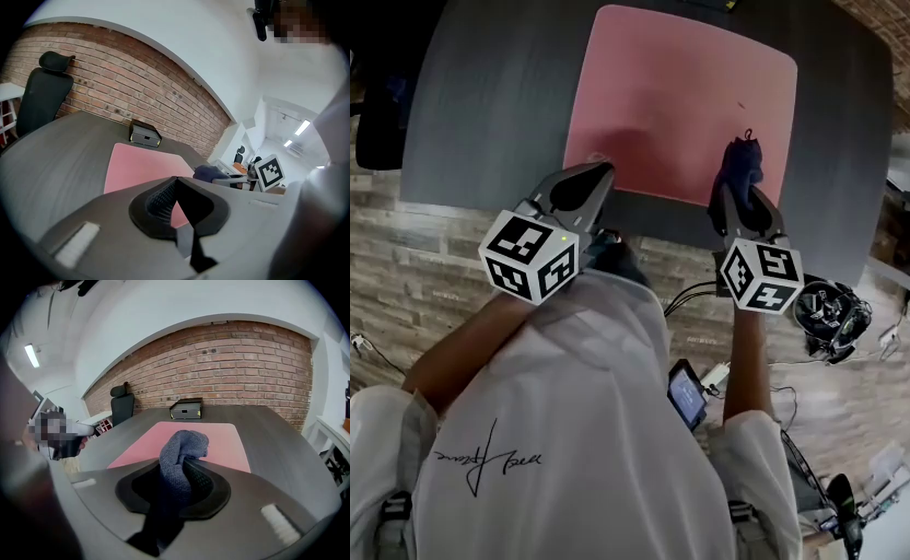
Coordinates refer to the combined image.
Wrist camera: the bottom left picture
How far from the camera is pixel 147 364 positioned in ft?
2.491

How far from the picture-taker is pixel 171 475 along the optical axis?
7.6 cm

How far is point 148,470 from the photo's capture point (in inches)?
2.65

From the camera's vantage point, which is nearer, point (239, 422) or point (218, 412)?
point (239, 422)

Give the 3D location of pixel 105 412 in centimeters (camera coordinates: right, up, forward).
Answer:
(-147.2, 8.6, 145.9)

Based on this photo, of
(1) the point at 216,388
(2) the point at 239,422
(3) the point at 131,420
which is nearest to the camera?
(2) the point at 239,422

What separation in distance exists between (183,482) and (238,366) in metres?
0.758

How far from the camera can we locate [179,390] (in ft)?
2.442

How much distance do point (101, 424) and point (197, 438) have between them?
2.256 metres

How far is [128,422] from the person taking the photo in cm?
65.7

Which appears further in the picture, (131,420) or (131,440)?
(131,420)

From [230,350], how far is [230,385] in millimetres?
276

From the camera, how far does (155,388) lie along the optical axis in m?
0.843

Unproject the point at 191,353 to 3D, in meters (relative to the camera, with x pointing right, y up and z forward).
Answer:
(0.136, 0.510, 0.572)

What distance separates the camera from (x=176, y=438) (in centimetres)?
10.1

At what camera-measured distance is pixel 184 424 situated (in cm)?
46.4

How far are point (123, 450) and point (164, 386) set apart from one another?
2.164 ft

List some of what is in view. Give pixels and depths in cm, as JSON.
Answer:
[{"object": "small dark box", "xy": [186, 409], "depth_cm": 50.0}, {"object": "cloth", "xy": [184, 446], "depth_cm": 10.1}]
